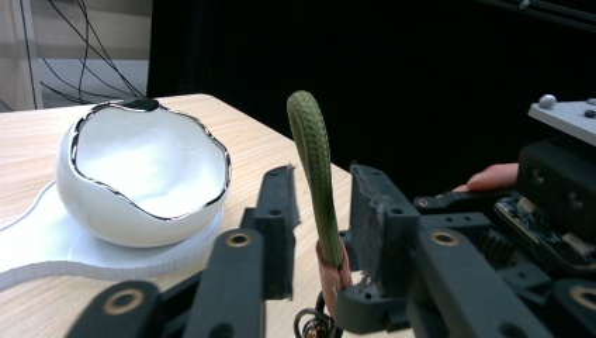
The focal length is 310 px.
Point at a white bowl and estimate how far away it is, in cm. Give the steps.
Position in the image: (144, 166)
Edges: (112, 241), (170, 109)
Size in the image = √((170 - 112)² + (241 - 109)²) = 144 px
True size ≈ 12.7 cm
Distance from the camera = focal length × true size / size in the image = 310 × 12.7 / 144 = 27.3 cm
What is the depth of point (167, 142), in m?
0.312
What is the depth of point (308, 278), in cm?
30.8
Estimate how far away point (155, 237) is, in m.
0.230
